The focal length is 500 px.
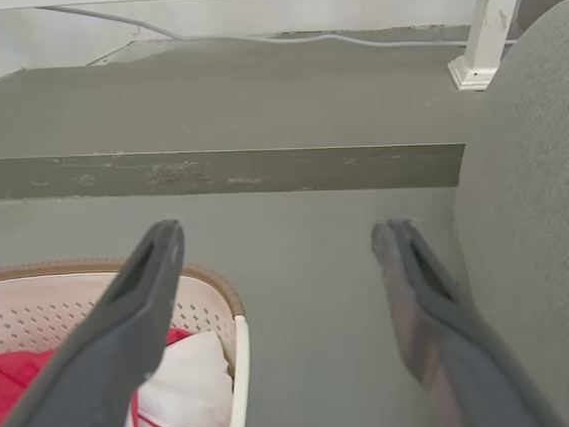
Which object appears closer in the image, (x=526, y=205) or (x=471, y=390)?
(x=471, y=390)

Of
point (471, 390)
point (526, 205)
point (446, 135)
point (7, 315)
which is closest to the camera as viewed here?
point (471, 390)

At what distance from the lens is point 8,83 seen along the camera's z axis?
2.589 feet

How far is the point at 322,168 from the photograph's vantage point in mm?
647

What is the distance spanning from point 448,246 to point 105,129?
18.90 inches

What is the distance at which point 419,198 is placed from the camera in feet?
2.135

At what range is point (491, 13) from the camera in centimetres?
63.5

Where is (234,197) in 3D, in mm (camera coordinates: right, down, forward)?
(-67, -21, 669)

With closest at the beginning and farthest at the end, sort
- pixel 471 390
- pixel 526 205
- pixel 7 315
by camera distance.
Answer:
pixel 471 390
pixel 526 205
pixel 7 315

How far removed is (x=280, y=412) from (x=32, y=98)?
2.004 ft

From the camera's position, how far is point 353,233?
61.1 centimetres

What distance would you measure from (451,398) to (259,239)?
54.4cm

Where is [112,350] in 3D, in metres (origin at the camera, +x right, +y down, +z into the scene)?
(-0.027, 0.021, 0.076)

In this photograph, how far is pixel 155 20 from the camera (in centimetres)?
84.8

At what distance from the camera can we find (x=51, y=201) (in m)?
0.685

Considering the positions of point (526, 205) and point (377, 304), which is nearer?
point (526, 205)

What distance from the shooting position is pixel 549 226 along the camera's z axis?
29.0cm

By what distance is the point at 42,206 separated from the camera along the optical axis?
68.0cm

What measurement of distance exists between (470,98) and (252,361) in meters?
0.462

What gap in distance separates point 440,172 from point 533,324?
1.228ft

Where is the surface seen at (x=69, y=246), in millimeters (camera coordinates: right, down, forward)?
(-275, 42, 624)

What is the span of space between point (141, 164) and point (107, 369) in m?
0.603
